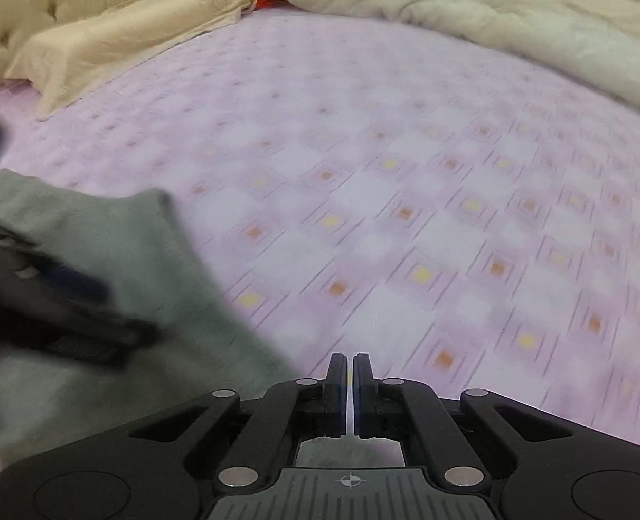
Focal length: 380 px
Please tell me whether the surface at column 335, row 402 or the surface at column 339, row 98 is farther from the camera.
A: the surface at column 339, row 98
B: the surface at column 335, row 402
A: the surface at column 339, row 98
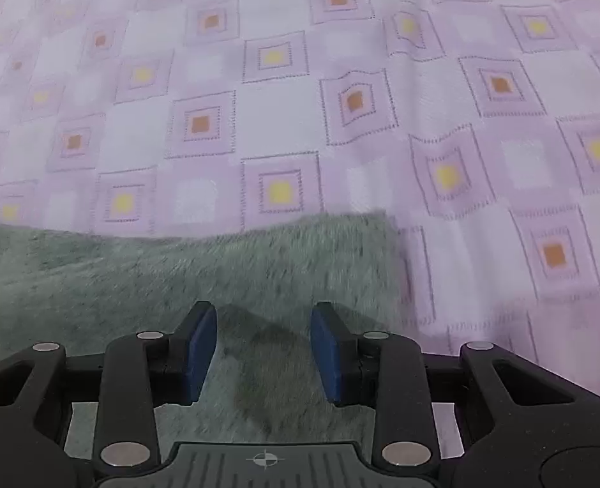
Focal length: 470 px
Please tell me whether the surface at column 89, row 312 or the surface at column 142, row 350 is farther from the camera.
A: the surface at column 142, row 350
B: the surface at column 89, row 312
B: the surface at column 89, row 312
